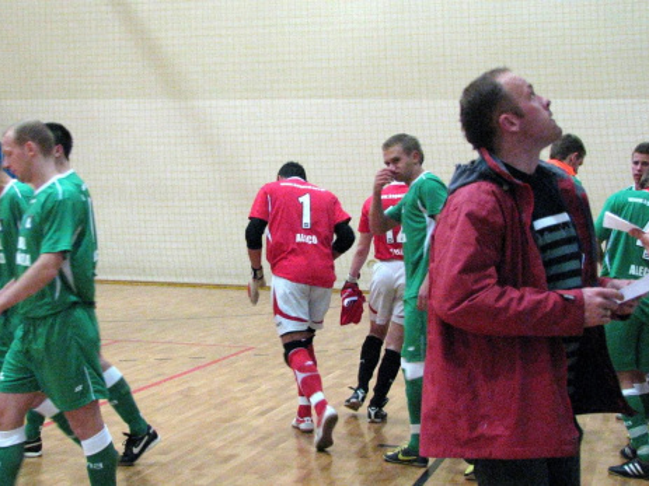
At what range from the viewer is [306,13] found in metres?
13.5

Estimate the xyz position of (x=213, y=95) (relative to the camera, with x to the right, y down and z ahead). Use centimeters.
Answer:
(-184, -244, 1396)

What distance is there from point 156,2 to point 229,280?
15.8 ft

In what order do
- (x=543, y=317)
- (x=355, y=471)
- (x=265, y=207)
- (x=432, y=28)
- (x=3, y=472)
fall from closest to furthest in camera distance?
(x=543, y=317)
(x=3, y=472)
(x=355, y=471)
(x=265, y=207)
(x=432, y=28)

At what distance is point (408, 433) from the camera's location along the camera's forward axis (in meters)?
5.72

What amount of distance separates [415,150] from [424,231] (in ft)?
1.87

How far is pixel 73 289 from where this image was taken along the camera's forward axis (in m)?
3.64

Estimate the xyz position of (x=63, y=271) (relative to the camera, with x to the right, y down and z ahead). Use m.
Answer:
(-1.12, 0.12, 3.60)

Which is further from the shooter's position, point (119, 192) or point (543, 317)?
point (119, 192)

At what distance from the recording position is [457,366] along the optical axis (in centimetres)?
216

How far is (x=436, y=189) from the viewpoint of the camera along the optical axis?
4694mm

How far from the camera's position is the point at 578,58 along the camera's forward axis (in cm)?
1250

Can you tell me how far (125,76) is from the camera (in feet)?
46.5

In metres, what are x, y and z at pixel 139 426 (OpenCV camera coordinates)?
(-1.09, 1.08, 4.96)

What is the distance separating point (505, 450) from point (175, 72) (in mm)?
12777

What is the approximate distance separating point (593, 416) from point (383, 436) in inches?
70.6

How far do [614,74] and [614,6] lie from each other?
0.99m

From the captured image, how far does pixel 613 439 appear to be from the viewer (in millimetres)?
5711

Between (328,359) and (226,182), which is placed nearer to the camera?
(328,359)

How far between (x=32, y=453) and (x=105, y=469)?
5.25ft

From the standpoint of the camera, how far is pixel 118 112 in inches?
560

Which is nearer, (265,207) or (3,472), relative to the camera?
(3,472)

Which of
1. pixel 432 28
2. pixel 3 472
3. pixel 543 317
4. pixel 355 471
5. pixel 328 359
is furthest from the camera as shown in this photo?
pixel 432 28
